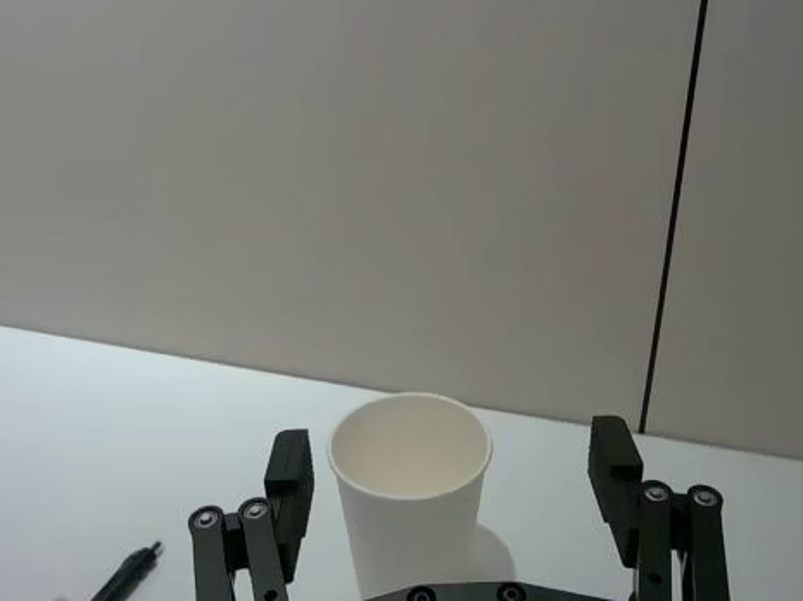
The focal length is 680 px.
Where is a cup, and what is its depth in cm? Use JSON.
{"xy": [410, 455], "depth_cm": 41.0}
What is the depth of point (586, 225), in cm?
49.0
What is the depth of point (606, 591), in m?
0.412
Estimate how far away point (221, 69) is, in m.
0.520
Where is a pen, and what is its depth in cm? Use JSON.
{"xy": [140, 562], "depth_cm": 41.9}
